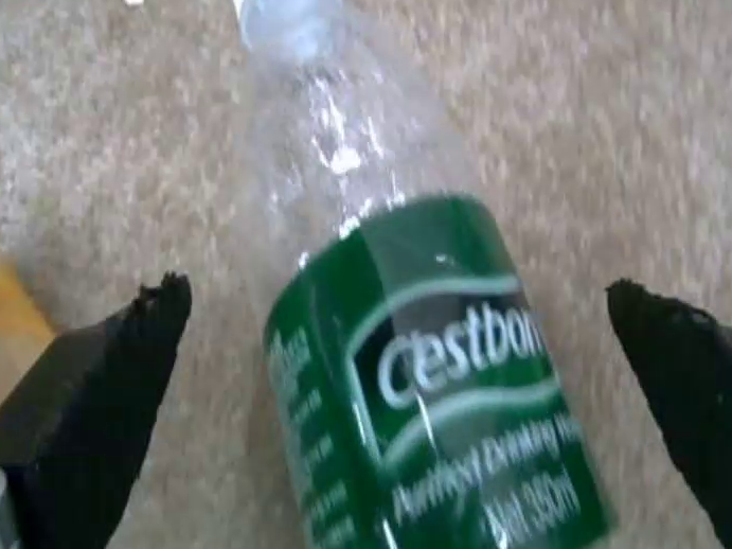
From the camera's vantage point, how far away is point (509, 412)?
3.81 inches

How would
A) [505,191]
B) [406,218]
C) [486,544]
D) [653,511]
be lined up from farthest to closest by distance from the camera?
[505,191]
[653,511]
[406,218]
[486,544]

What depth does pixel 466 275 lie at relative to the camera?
0.349 feet

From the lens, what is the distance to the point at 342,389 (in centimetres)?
10.2

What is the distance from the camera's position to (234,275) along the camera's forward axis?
0.169 m

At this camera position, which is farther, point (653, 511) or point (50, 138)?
point (50, 138)

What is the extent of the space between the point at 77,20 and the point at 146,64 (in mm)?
36

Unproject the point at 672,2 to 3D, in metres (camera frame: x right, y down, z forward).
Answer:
(0.102, -0.068, 0.174)

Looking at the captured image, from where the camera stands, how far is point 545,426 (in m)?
0.099

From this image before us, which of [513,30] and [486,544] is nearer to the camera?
[486,544]

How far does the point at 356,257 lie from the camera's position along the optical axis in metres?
0.107

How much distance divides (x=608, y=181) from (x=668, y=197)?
1.8cm

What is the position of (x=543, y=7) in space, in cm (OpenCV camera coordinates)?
(6.1, -6.9, 17.9)

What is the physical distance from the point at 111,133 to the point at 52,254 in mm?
39

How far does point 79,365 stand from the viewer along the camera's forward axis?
0.086 metres

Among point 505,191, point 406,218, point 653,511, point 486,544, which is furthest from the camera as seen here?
point 505,191

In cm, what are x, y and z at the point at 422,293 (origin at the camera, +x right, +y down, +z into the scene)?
(1.1, 0.3, 10.3)

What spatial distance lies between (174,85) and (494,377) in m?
0.150

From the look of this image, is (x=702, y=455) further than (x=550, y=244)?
No

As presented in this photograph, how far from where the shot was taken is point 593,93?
0.170 metres

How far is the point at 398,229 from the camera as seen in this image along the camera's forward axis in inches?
4.27

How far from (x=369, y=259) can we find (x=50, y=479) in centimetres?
6.2
